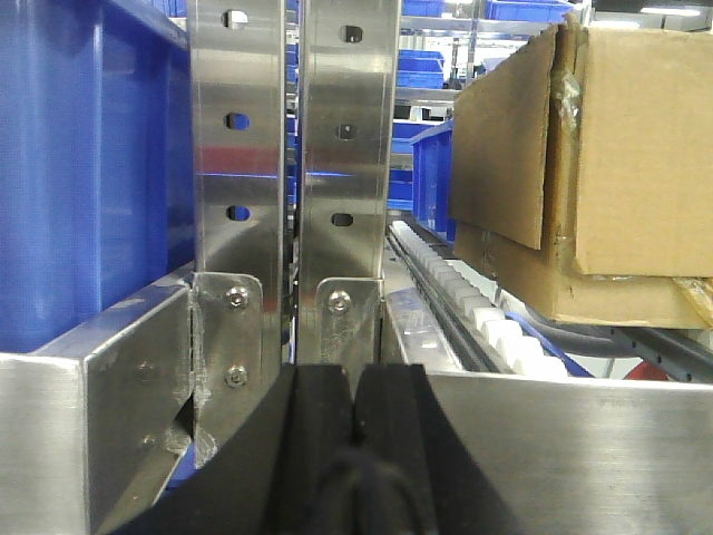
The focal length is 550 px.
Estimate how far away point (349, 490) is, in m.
0.071
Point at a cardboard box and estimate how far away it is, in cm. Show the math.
Position in the image: (583, 186)
Endpoints: (577, 321), (591, 30)
Size in pixels = sqrt((591 - 577)^2 + (321 - 30)^2) = 291 px
Physical size: about 18.3 cm
Depth = focal length * physical size / size in pixels = 550 * 18.3 / 291 = 34.6 cm
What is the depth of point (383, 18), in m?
0.272
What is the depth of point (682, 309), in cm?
36.0
